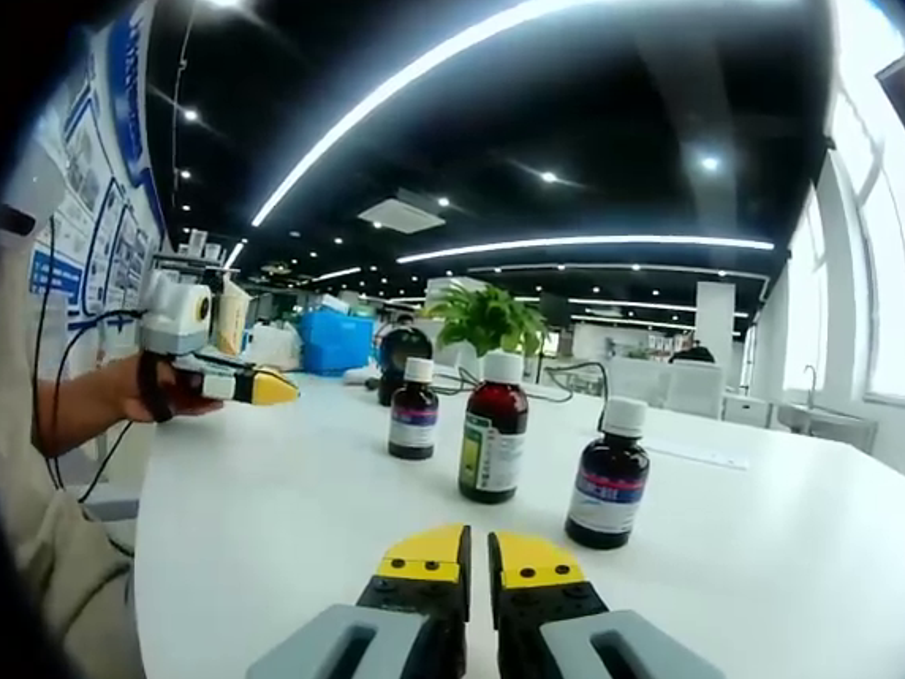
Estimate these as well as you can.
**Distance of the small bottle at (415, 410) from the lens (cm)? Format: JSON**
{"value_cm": 31.2}

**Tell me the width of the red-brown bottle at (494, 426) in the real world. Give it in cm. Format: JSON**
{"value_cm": 4.6}

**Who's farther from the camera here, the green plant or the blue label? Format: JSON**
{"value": "green plant"}

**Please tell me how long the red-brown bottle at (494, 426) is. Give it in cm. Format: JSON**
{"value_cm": 11.5}

